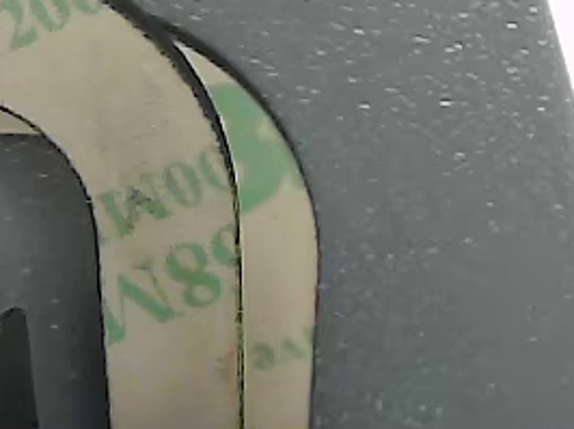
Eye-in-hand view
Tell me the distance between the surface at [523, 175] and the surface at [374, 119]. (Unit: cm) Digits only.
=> 1.5
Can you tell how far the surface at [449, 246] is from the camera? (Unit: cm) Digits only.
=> 14.0
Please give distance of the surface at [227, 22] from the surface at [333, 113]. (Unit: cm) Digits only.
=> 1.3
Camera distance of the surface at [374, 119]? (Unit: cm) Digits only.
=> 13.5
